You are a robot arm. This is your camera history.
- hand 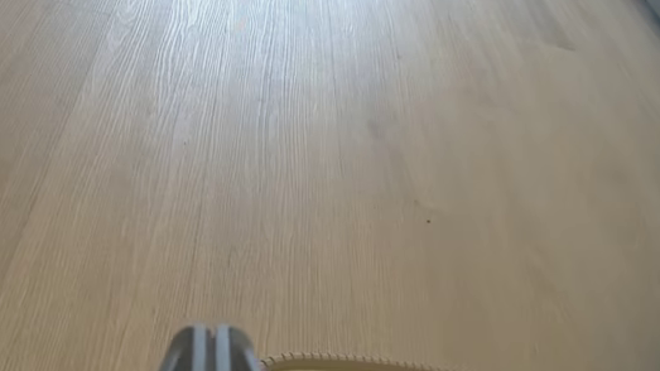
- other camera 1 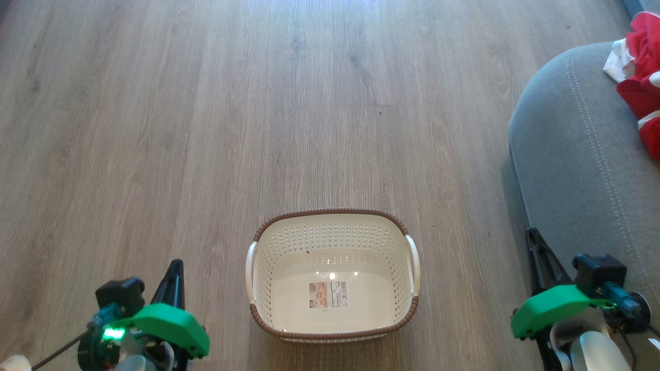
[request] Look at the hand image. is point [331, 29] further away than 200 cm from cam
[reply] No.
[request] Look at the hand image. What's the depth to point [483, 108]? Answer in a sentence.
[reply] Point [483, 108] has a depth from the camera of 110.9 cm.
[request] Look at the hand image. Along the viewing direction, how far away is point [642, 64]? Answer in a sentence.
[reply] The z-distance from the camera to point [642, 64] is 146.4 cm.
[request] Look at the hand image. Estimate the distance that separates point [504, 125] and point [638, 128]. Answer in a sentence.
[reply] The vector from point [504, 125] to point [638, 128] has a length of 30.8 cm.
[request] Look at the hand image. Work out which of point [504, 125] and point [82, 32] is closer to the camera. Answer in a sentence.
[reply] Comparing point [504, 125] and point [82, 32], the smaller distance from the camera belongs to point [82, 32].
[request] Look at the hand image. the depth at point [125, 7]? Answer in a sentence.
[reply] The range from the camera to point [125, 7] is 101.3 cm.
